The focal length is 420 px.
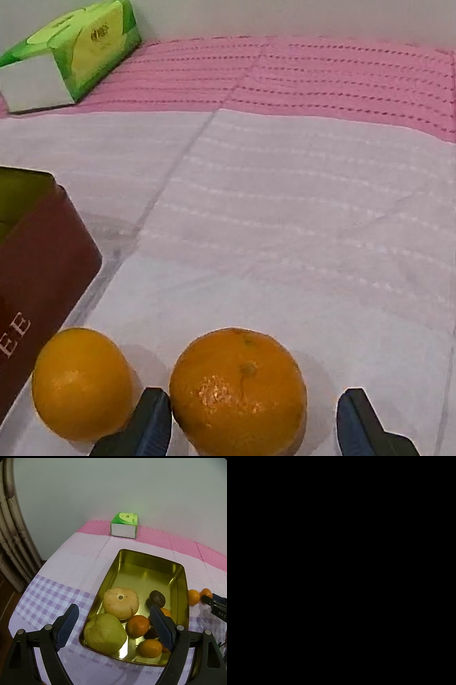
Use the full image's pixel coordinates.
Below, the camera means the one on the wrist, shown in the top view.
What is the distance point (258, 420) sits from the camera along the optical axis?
102mm

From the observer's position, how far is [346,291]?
0.520 ft

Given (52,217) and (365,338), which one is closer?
(365,338)

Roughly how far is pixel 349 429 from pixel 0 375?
0.13 metres

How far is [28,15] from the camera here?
446 mm

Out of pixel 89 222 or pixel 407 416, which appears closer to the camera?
pixel 407 416

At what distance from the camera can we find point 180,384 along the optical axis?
11.2cm

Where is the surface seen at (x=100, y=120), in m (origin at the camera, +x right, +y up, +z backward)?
(-0.099, 0.086, -0.312)

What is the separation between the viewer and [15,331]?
151 mm

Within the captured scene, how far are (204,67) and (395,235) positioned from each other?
241 mm

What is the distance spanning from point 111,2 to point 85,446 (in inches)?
16.06

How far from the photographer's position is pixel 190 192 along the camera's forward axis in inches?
8.66

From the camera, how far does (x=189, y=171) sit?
9.18 inches

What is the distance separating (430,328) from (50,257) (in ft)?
0.51

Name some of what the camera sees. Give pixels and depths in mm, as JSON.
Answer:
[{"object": "larger mandarin", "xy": [239, 399], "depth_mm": 105}, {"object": "smaller mandarin", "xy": [82, 392], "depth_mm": 118}, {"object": "cloth-covered tabletop", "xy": [392, 252], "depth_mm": 169}]

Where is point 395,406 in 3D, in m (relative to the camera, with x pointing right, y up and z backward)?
(0.055, -0.058, -0.122)

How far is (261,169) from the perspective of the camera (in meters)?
0.22

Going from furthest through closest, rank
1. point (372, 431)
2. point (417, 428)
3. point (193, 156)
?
point (193, 156)
point (417, 428)
point (372, 431)
